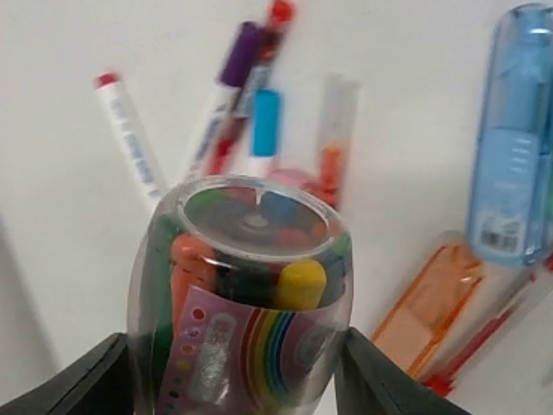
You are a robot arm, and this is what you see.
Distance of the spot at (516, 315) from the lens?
225 millimetres

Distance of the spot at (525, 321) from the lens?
223 millimetres

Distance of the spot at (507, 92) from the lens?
191 millimetres

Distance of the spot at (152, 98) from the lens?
346 millimetres

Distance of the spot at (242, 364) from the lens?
114 millimetres

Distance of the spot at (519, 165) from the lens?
194 millimetres

